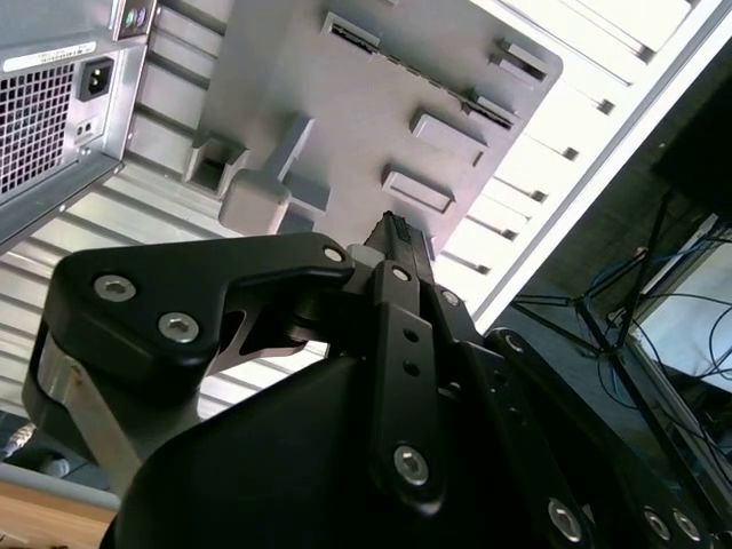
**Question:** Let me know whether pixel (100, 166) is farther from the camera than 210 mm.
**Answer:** yes

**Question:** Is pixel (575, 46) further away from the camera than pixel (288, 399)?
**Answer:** yes

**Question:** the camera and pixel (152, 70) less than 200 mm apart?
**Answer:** no

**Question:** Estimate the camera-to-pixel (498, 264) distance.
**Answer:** The depth of pixel (498, 264) is 402 mm.

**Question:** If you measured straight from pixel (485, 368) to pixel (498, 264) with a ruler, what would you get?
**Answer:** As the crow flies, pixel (485, 368) to pixel (498, 264) is 320 mm.

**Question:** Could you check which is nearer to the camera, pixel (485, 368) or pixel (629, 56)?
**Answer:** For pixel (485, 368) versus pixel (629, 56), closer to the camera is pixel (485, 368).

